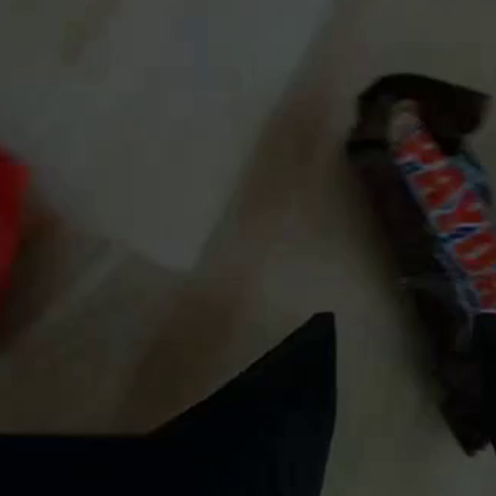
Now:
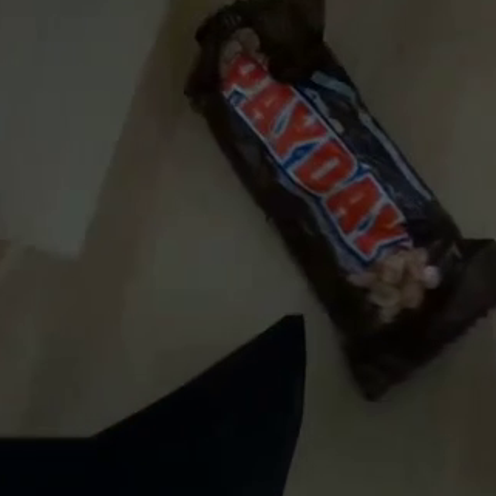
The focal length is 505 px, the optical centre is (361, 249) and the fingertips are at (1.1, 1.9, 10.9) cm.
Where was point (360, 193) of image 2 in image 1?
out of view
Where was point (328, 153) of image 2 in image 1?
[484, 239]
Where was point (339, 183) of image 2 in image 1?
[488, 267]
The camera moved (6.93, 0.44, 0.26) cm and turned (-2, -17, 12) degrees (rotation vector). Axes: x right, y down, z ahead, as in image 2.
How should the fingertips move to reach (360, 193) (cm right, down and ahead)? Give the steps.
Same point in image 1: out of view, so can't triangulate
Depth by eye ≈ 10.7 cm
Right of the camera = (x − centre x) × depth ÷ focal length = (360 − 361) × 10.7 ÷ 505 = 0.0 cm
Down from the camera = (y − centre y) × depth ÷ focal length = (193 − 249) × 10.7 ÷ 505 = -1.2 cm
Offset = (right, down, depth) − fingertips = (0.0, -1.2, 10.7) − (1.1, 1.9, 10.9) = (-1.1, -3.1, -0.2) cm
Between the fingers? no
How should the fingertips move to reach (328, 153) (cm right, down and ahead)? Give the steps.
Same point in image 1: (484, 239)
Lens distortion: small
Without the rotation = (484, 239) rotated by (2, 17, -12) degrees = (652, 173)
Disparity in x = 652 − 328 = 324 px
Pixels from centre = 652 − 361 = 291 px
Depth = (focal length × move right − pixels from centre × move ahead) ÷ disparity = (505 × 6.93 − 291 × 0.26) ÷ 324 = (3499.65 − 75.66) ÷ 324 = 3423.99 ÷ 324 = 10.6 cm
Right of the camera = (x − centre x) × depth ÷ focal length = (328 − 361) × 10.6 ÷ 505 = -0.7 cm
Down from the camera = (y − centre y) × depth ÷ focal length = (153 − 249) × 10.6 ÷ 505 = -2.0 cm
Offset = (right, down, depth) − fingertips = (-0.7, -2.0, 10.6) − (1.1, 1.9, 10.9) = (-1.8, -3.9, -0.3) cm
Between the fingers? no
